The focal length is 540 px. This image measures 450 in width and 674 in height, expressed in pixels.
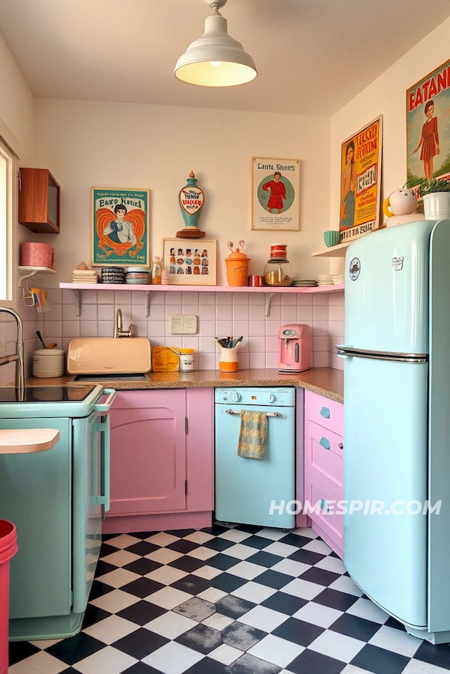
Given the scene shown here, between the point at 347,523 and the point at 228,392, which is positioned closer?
the point at 347,523

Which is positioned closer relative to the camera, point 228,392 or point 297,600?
point 297,600

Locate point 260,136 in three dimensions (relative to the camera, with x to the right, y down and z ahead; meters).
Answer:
(0.24, -1.37, 3.72)

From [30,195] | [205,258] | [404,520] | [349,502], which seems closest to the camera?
[404,520]

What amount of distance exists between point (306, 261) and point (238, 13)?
173 cm

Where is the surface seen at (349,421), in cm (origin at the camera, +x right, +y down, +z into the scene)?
(55, 38, 241)

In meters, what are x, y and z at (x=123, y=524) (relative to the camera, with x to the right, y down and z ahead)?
(-0.58, 1.07, 3.10)

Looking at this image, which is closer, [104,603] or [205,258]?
[104,603]

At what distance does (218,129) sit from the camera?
3.66m

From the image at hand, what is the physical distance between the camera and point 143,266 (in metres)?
3.59

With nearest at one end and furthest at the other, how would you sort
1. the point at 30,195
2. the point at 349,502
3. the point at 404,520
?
the point at 404,520
the point at 349,502
the point at 30,195

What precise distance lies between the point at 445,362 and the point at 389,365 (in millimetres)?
208

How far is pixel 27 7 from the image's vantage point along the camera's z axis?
2.42 metres

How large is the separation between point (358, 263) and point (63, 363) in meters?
1.96

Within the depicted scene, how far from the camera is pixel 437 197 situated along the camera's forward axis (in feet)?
6.99

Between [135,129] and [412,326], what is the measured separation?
243 cm

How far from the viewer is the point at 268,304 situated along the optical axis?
3.73 m

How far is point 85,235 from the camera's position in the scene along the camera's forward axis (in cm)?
354

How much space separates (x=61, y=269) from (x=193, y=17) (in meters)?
1.72

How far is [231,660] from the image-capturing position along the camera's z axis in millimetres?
1931

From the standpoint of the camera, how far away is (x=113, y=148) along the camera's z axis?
11.6ft

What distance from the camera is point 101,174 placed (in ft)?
11.6

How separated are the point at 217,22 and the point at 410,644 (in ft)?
8.40
